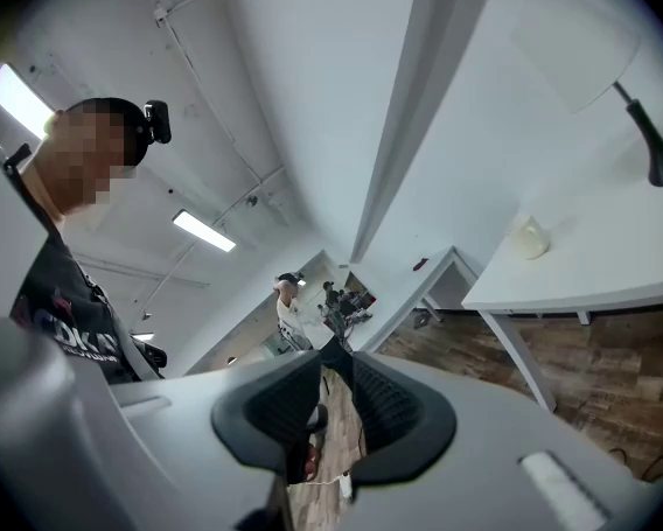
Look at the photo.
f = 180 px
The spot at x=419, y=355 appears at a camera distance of 1.6 meters.
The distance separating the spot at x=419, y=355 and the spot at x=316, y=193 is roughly 2.3 meters.
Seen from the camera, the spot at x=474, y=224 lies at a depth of 0.8 meters.
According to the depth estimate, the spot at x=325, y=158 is 1.4 meters from the camera.
